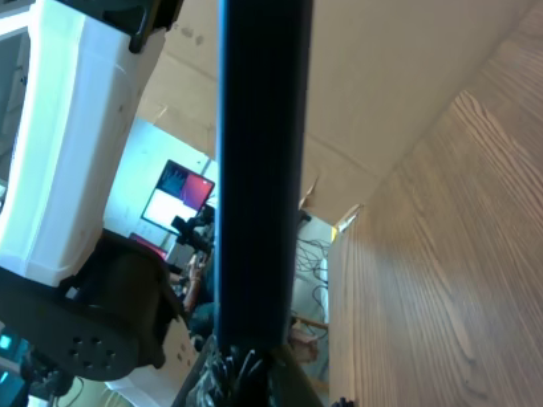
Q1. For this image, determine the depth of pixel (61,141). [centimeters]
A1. 23.9 centimeters

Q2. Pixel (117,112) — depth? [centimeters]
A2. 23.6 centimeters

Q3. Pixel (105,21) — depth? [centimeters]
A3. 20.8 centimeters

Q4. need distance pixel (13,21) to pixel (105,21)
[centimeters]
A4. 310.5 centimeters

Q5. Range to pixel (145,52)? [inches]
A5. 8.8 inches

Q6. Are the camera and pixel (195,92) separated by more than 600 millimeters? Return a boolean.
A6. True

